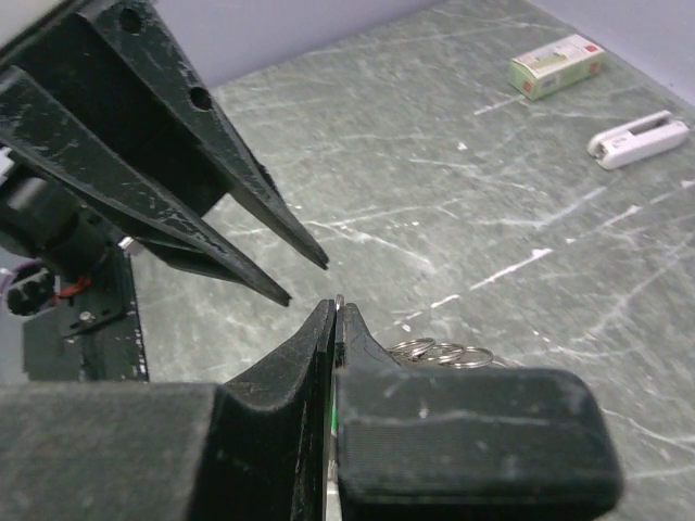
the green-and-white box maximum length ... 120 mm
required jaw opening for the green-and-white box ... 61 mm
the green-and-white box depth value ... 555 mm
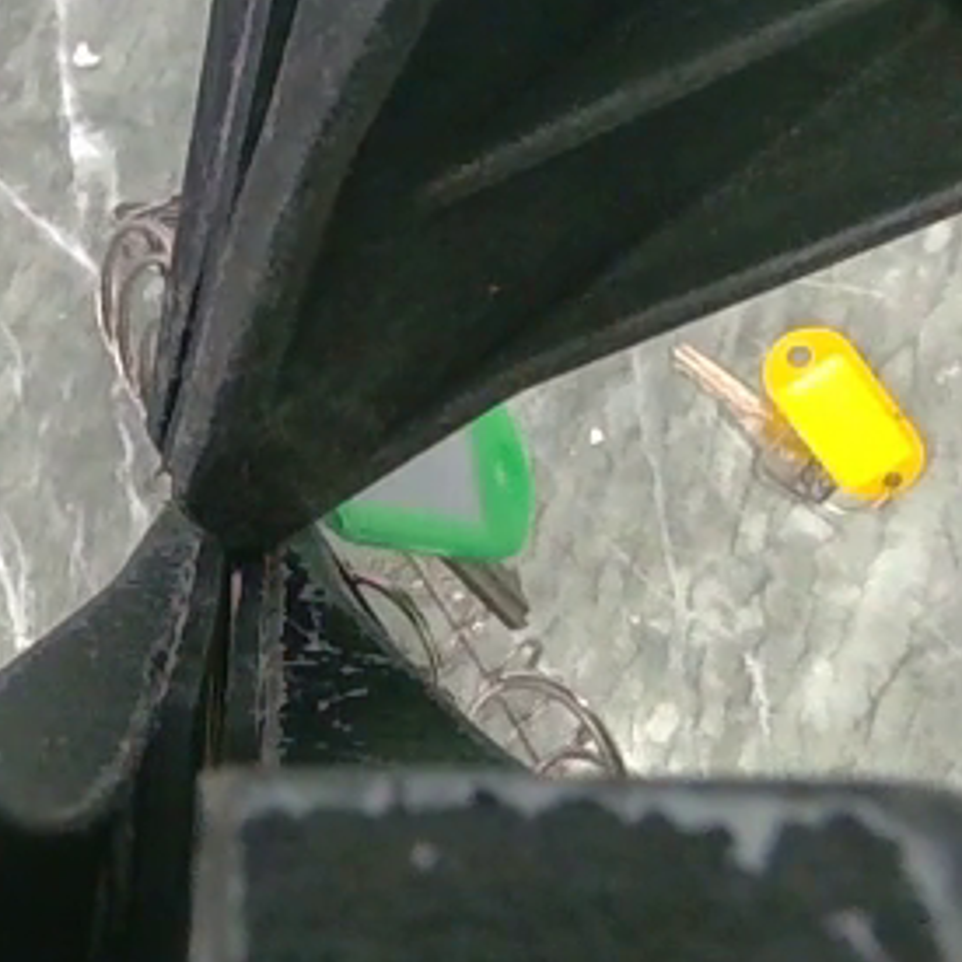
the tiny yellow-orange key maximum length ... 46 mm
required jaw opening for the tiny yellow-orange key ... 22 mm
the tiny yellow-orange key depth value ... 323 mm
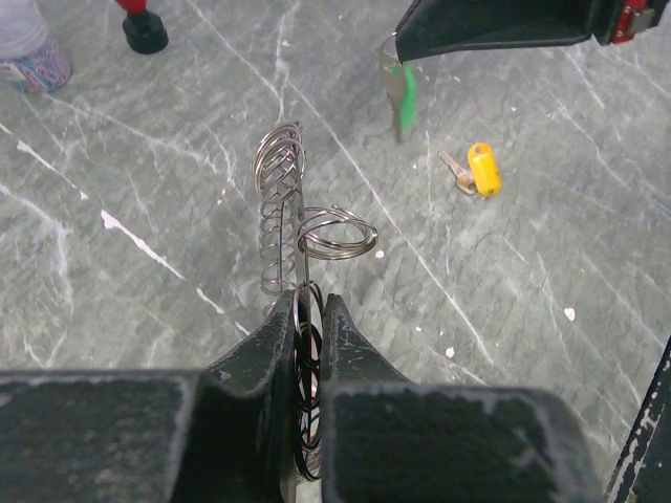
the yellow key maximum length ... 47 mm
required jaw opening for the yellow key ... 22 mm
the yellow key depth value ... 358 mm
